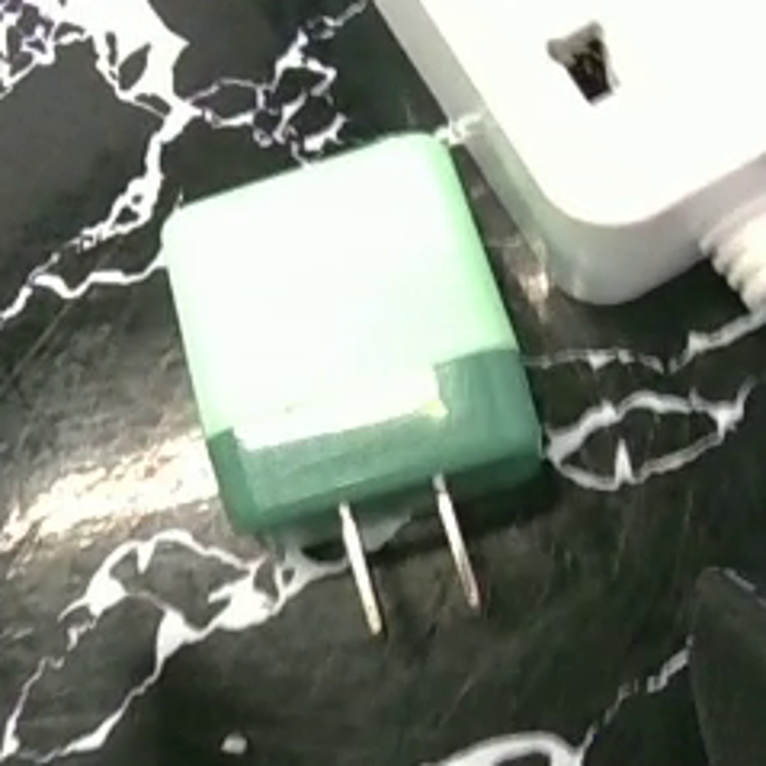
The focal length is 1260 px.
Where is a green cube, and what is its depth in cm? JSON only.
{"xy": [354, 360], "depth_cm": 15.5}
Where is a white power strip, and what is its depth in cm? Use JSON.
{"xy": [645, 81], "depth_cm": 15.2}
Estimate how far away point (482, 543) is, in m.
0.176
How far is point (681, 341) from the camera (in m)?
0.177
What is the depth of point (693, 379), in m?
0.176
